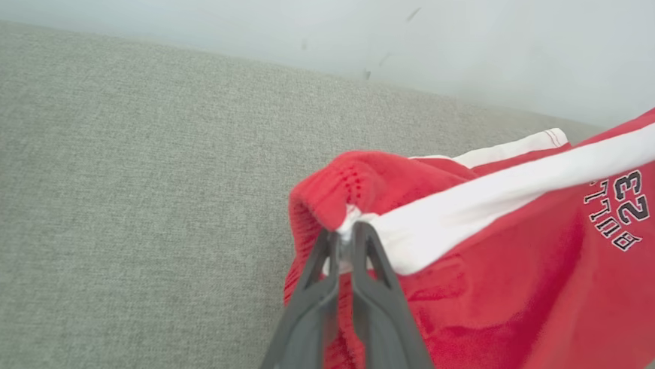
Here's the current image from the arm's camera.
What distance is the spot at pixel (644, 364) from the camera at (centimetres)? 18.5 cm
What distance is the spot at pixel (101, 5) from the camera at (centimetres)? 39.3 cm
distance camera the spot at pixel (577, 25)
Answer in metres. 0.440 m
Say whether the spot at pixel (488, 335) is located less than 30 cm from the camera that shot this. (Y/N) Y
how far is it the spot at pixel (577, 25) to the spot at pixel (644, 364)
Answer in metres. 0.409 m
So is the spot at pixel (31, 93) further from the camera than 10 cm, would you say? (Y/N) Y
